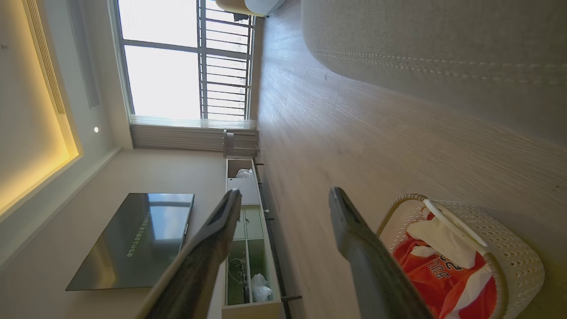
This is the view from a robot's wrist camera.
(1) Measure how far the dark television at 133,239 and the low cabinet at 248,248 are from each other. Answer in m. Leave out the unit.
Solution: 1.00
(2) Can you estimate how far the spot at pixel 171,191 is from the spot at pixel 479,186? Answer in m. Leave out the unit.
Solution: 2.73
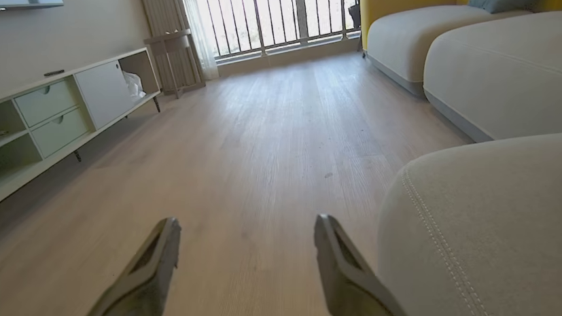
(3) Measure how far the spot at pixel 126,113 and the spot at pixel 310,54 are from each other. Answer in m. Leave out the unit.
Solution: 1.98
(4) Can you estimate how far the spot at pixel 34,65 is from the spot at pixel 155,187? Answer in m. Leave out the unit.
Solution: 1.11
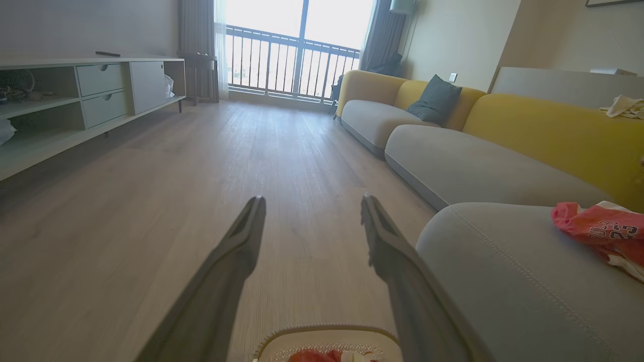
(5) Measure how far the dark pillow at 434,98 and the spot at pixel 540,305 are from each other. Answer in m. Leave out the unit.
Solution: 1.79
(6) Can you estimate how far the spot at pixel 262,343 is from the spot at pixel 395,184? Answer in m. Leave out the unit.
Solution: 1.26
